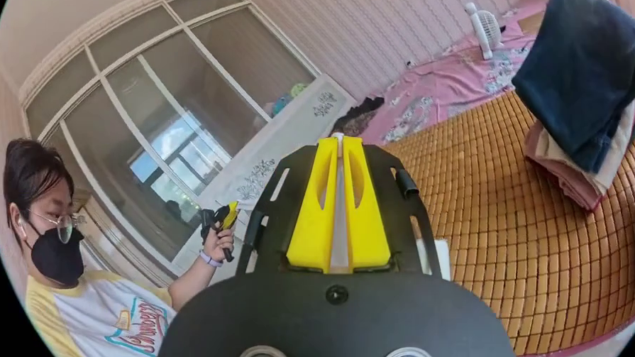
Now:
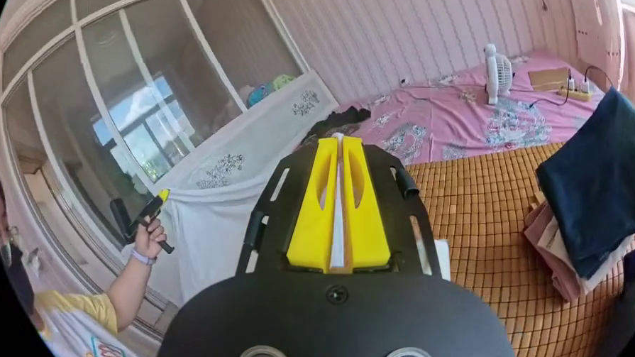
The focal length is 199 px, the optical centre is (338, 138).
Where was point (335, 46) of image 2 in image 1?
[339, 46]
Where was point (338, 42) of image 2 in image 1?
[341, 43]
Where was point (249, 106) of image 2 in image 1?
[272, 116]
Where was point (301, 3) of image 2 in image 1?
[298, 15]
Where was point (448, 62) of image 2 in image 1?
[446, 35]
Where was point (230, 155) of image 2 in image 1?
[263, 160]
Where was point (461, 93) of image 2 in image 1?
[460, 58]
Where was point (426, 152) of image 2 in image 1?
[433, 116]
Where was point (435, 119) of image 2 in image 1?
[439, 87]
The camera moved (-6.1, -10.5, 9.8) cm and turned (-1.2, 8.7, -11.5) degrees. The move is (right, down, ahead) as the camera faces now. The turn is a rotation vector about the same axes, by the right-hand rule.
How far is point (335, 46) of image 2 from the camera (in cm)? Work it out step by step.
Match in image 1: (339, 46)
Lens distortion: small
Without the rotation = (339, 46) rotated by (1.2, -8.7, 11.5) degrees = (328, 40)
Parallax in x = 328 − 335 = -7 px, too small to triangulate
Depth by eye ≈ 182.0 cm
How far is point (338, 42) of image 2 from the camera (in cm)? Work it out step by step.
Match in image 1: (341, 43)
Lens distortion: too large to triangulate
Depth by eye ≈ 178.6 cm
